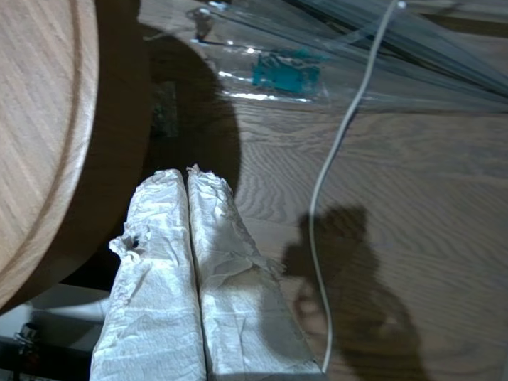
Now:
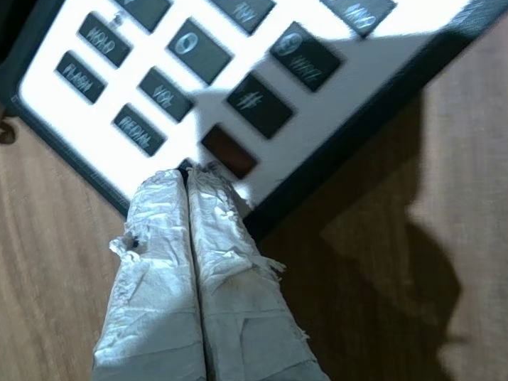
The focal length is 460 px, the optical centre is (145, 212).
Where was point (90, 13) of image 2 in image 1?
out of view
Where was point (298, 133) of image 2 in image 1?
out of view
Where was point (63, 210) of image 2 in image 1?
out of view
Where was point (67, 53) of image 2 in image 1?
out of view
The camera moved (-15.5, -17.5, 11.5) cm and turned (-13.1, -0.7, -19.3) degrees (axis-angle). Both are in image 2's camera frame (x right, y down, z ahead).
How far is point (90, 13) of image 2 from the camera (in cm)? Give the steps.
Match in image 1: out of view, so can't triangulate
Depth by eye ≈ 11.9 cm
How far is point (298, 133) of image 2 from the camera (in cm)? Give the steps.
Match in image 1: out of view, so can't triangulate
Depth by eye ≈ 11.1 cm
